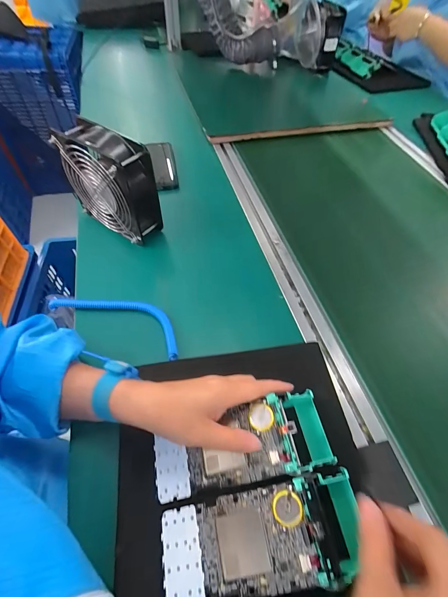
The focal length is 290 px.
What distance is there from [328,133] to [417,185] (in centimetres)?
24.0

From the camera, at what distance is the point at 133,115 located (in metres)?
1.19

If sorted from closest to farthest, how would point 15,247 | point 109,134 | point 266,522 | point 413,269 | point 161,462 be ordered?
1. point 266,522
2. point 161,462
3. point 109,134
4. point 413,269
5. point 15,247

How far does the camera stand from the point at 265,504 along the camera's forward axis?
0.820 feet

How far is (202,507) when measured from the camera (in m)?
0.26

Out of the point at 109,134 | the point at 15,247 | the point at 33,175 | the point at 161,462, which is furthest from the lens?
the point at 33,175

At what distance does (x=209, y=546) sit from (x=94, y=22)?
5.364ft

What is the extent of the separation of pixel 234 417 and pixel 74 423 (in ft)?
0.56

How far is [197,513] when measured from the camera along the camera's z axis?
26.0 cm

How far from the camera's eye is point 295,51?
866 mm

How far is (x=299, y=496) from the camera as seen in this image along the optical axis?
24.7cm

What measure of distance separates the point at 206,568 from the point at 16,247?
0.93 meters

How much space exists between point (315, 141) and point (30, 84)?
1.36 m

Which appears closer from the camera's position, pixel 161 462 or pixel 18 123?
pixel 161 462

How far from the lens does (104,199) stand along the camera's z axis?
17.22 inches

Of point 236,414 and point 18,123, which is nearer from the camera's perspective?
point 236,414

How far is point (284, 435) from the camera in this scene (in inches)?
10.54

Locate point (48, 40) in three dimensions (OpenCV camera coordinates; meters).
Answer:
(-0.771, -1.138, 1.264)

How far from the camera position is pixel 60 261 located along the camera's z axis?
96.3 cm

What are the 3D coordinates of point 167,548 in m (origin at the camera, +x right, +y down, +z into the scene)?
(-0.050, 0.220, 0.252)

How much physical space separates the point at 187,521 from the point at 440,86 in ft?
4.24

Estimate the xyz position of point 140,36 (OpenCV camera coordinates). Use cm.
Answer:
(-30.4, -95.8, 105.0)

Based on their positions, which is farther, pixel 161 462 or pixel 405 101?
pixel 405 101
